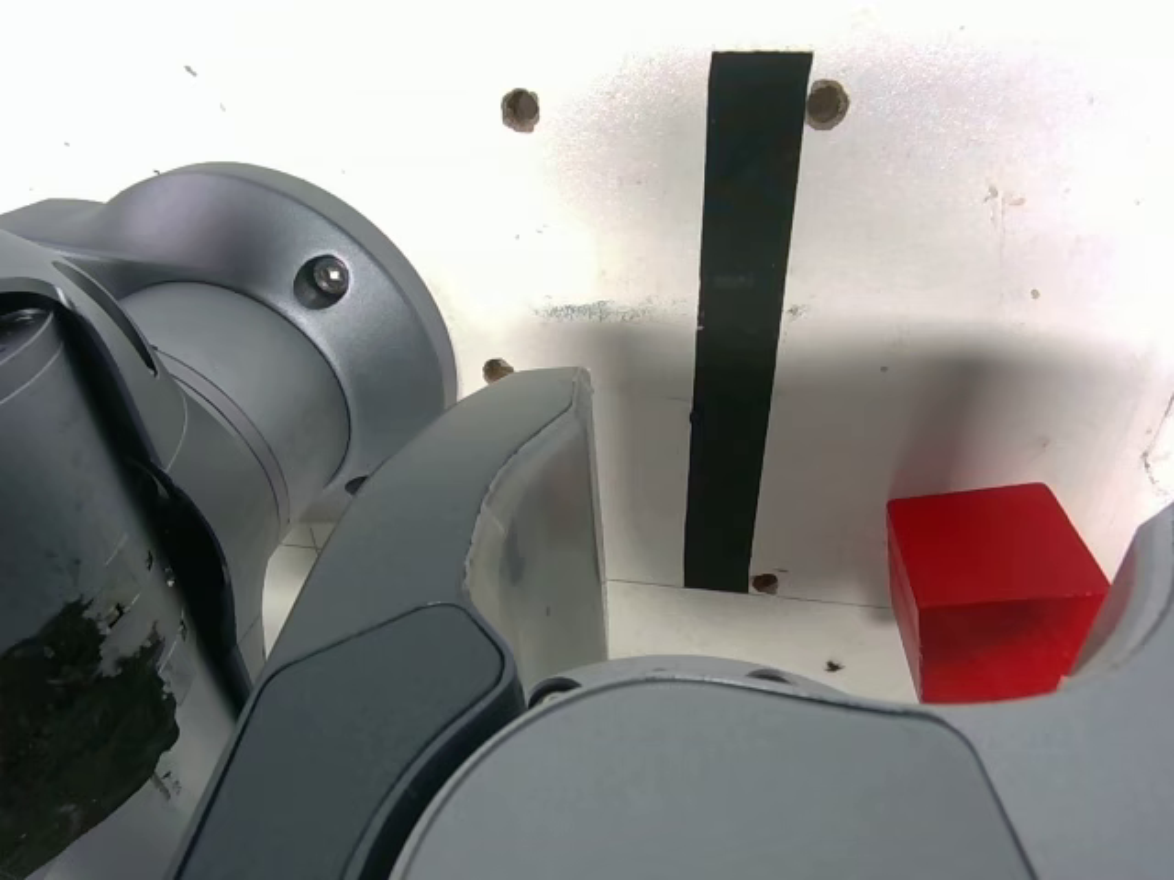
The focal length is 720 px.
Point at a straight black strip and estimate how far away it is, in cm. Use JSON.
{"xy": [743, 312], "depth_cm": 17.3}
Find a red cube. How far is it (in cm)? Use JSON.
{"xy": [993, 589], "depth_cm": 16.4}
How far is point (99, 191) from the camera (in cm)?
18.4
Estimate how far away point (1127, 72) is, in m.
0.135
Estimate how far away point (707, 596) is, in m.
0.228
